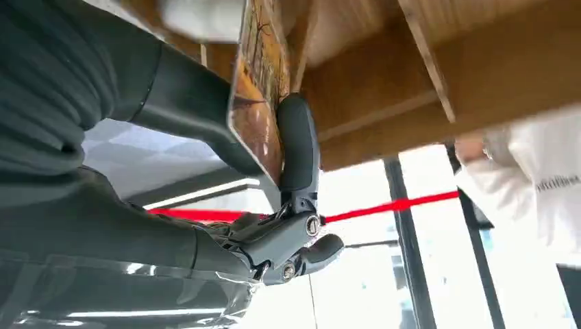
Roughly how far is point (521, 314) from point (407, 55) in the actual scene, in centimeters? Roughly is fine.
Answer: 360 cm.
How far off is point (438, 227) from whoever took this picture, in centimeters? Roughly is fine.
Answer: 326 cm.
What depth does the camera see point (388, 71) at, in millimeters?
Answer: 205 mm.
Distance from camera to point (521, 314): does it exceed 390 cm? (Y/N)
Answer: N.
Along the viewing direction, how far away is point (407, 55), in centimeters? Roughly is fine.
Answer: 20 cm.
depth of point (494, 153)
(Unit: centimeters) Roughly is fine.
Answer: 90 cm.
